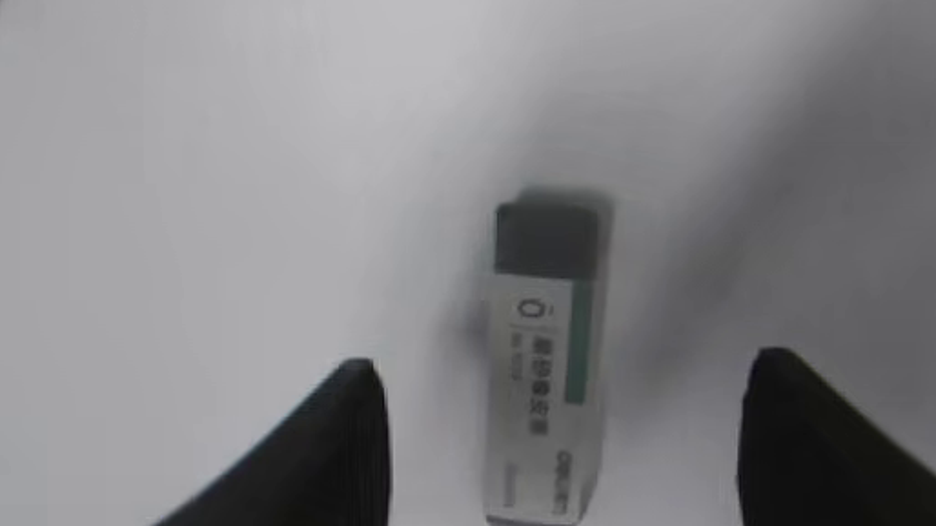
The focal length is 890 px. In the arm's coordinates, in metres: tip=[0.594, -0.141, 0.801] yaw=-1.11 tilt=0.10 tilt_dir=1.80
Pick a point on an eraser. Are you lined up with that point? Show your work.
Eraser: pixel (541, 381)
Spot straight below the gripper: (574, 370)
Error right in the picture ≈ -0.005 m
Error up in the picture ≈ -0.002 m
Picture right, in the arm's axes = (cos(yaw), sin(yaw)) = (cos(-1.11), sin(-1.11)) = (0.445, -0.896)
Picture up, in the arm's axes = (-sin(yaw), cos(yaw)) = (0.896, 0.445)
Move = error right × picture right + error up × picture up = -0.005 × (0.445, -0.896) + (-0.002) × (0.896, 0.445) = (-0.004, 0.004) m
Goal = tip + move = (0.594, -0.141) + (-0.004, 0.004) = (0.590, -0.137) m
Length of the move = √((-0.004)² + 0.004²) = 0.006 m
Lined up (within 0.02 m)? 0.006 < 0.02, so yes
